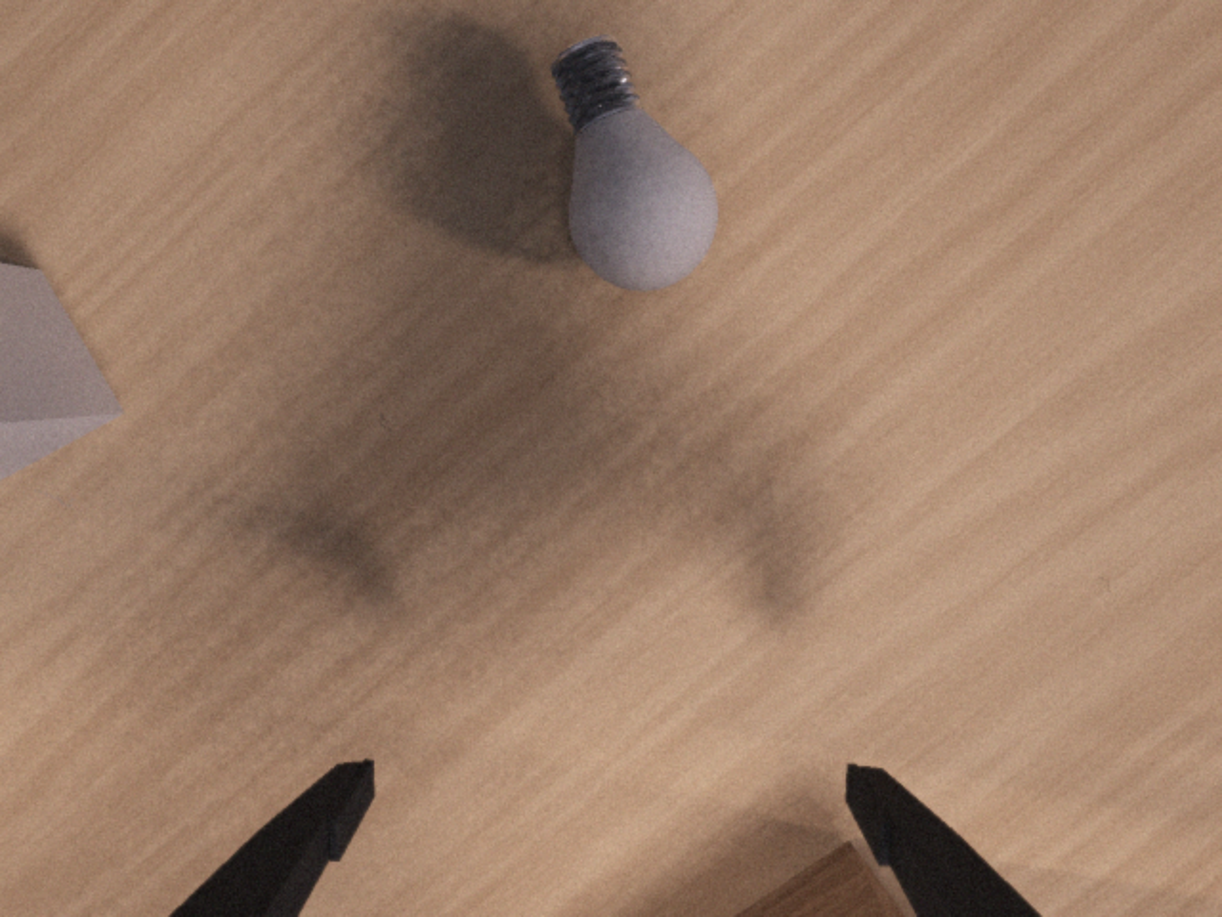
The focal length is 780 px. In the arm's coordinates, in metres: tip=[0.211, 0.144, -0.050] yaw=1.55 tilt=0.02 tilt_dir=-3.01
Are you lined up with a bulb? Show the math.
Bulb: pixel (629, 176)
Spot straight below the gripper: (611, 670)
Gap right in the image ≈ 0.003 m
Gap up in the image ≈ 0.098 m
Image right, in the arm's axes = (cos(yaw), sin(yaw)) = (cos(1.55), sin(1.55)) = (0.021, 1.000)
Image up, in the arm's axes = (-sin(yaw), cos(yaw)) = (-1.000, 0.021)
Move = gap right × image right + gap up × image up = 0.003 × (0.021, 1.000) + 0.098 × (-1.000, 0.021) = (-0.098, 0.005) m
Target = tip + move = (0.211, 0.144) + (-0.098, 0.005) = (0.113, 0.149) m
Length of the move = √((-0.098)² + 0.005²) = 0.098 m
Lined up (within 0.02 m)? 0.098 ≥ 0.02, so no
